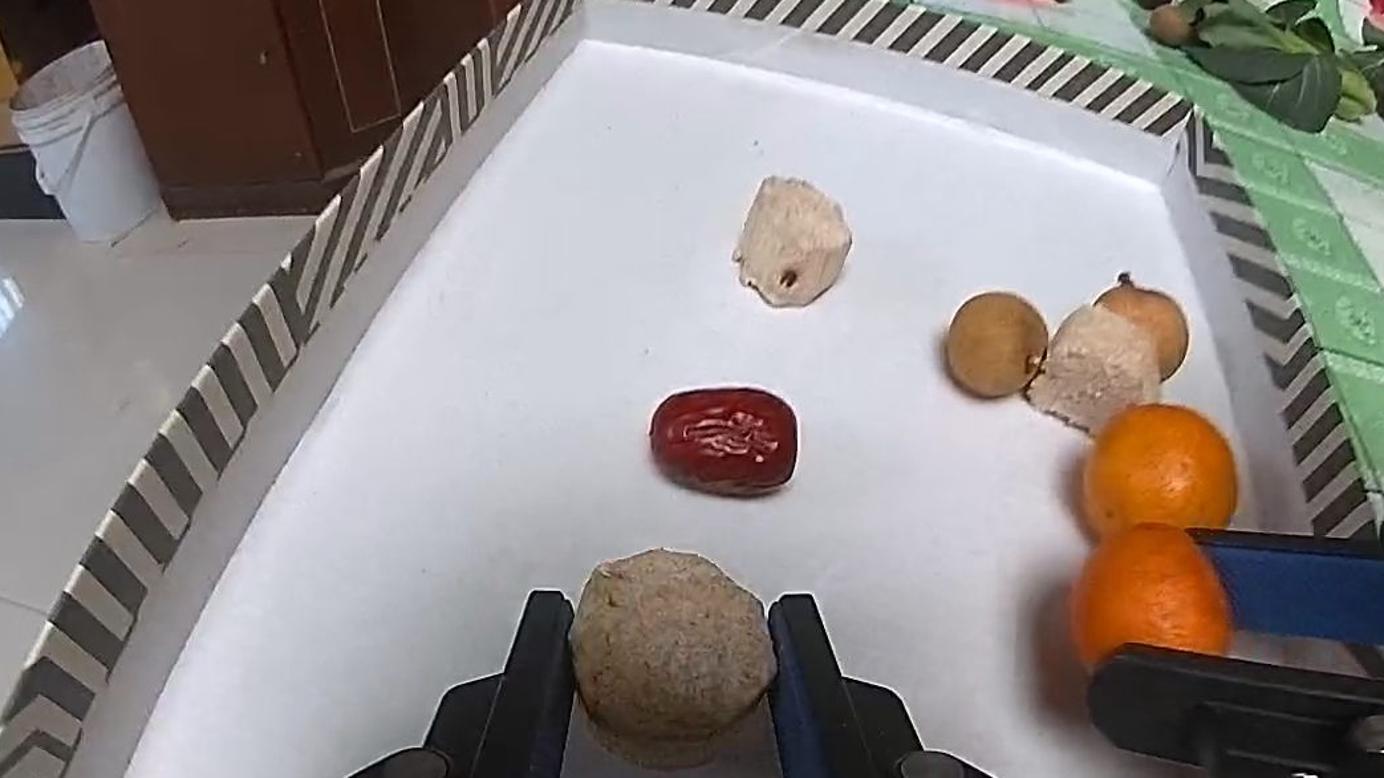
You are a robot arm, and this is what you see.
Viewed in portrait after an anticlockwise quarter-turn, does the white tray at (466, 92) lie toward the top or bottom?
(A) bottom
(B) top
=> A
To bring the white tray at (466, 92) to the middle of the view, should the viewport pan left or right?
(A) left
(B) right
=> A
